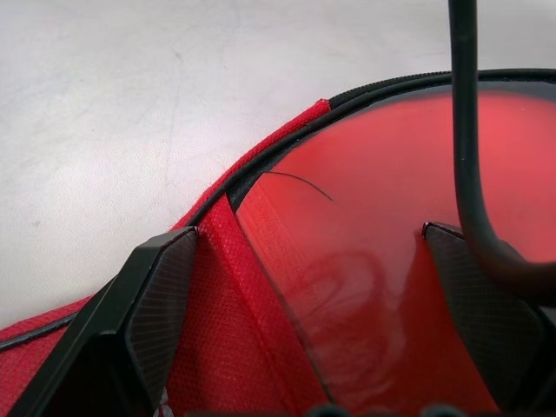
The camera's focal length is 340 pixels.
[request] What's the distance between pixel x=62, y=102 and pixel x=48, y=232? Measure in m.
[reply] ~0.063 m
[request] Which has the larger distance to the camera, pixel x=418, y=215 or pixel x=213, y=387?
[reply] Pixel x=418, y=215
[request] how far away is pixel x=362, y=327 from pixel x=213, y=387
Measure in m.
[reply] ~0.041 m
